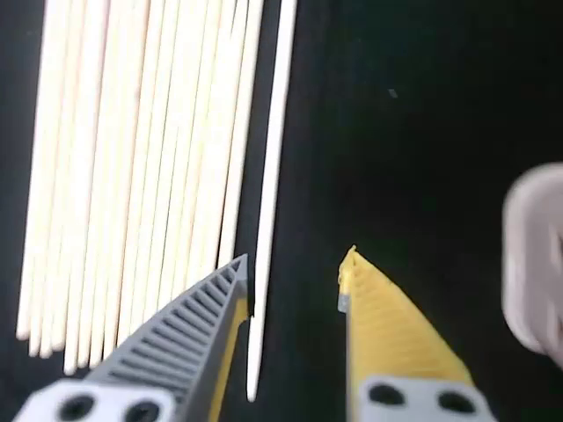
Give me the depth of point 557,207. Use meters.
0.138 metres

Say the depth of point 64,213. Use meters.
0.170 metres

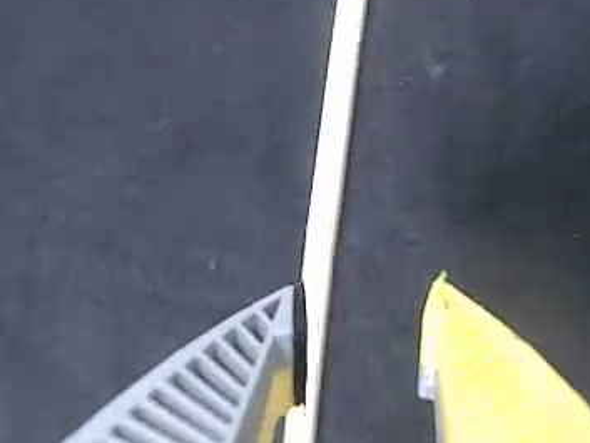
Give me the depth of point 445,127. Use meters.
0.159 metres

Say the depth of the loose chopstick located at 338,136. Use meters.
0.165 metres

